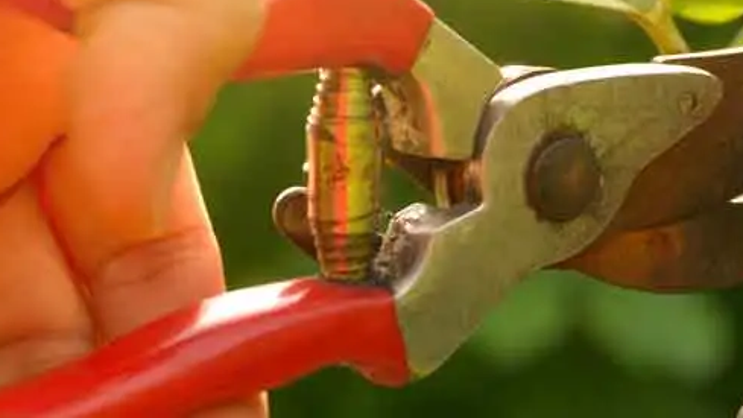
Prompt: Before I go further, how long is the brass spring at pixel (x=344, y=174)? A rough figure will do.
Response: 0.03 m

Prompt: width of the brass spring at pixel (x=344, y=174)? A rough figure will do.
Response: 0.01 m

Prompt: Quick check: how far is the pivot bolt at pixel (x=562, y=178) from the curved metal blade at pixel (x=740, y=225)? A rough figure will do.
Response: 0.05 m

